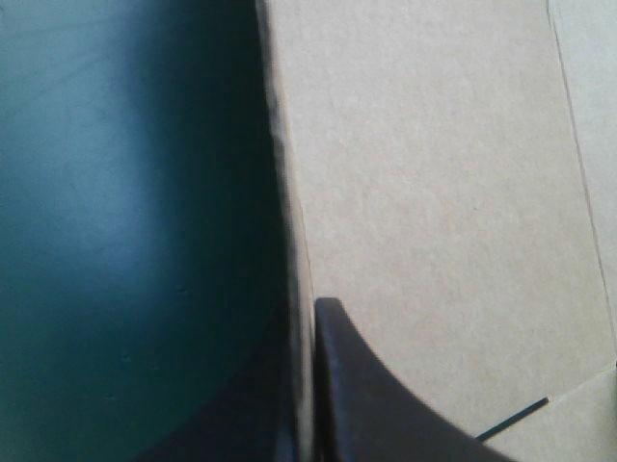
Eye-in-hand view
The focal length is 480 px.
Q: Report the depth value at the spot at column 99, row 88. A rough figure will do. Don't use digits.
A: Eighteen centimetres
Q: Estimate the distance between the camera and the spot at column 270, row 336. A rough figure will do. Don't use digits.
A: Ten centimetres
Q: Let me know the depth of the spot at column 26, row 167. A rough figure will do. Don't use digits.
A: Sixteen centimetres
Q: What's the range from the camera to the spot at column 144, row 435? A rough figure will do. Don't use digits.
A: Seventeen centimetres
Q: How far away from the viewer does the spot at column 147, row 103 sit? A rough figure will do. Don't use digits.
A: Eighteen centimetres
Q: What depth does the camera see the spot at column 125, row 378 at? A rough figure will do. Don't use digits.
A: Seventeen centimetres
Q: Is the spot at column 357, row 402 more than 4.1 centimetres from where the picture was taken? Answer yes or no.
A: Yes
